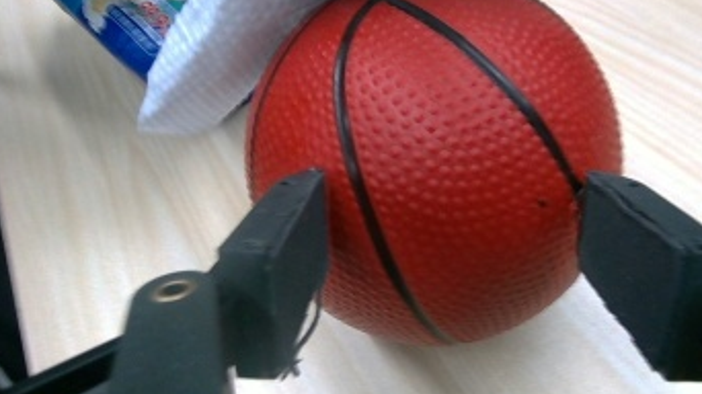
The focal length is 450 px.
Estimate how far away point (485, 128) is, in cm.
9.1
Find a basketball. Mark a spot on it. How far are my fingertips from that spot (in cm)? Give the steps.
Where the fingertips would meet: at (449, 196), depth: about 11.2 cm
Basketball: at (432, 93), depth: about 9.2 cm
Ahead = object depth - fingertip depth = 9.2 - 11.2 = -2.0 cm
Right of the fingertips: about -0.5 cm
Down from the fingertips: about -2.2 cm
Distance = sqrt(ahead^2 + right^2 + down^2) = sqrt((-2.0)^2 + (-0.5)^2 + (-2.2)^2) = 3.0 cm
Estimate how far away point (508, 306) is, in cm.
10.2
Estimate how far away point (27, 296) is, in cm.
20.1
